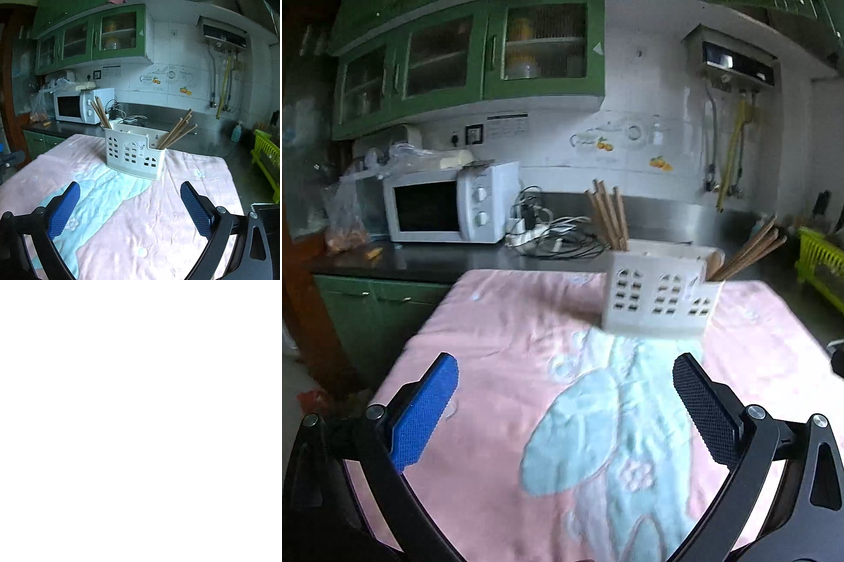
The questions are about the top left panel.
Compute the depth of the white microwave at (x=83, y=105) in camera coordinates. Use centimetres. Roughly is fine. The depth is 83 cm.
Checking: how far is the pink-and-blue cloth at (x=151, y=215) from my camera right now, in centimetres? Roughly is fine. Close to 28 cm.
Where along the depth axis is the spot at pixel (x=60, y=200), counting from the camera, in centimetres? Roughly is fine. 7 cm from the camera.
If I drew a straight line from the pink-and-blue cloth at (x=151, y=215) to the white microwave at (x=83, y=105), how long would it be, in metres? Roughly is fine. It comes to 0.80 m.
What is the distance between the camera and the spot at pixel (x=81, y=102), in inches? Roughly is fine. The spot at pixel (x=81, y=102) sits about 32 in away.
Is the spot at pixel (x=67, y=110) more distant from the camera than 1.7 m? No.
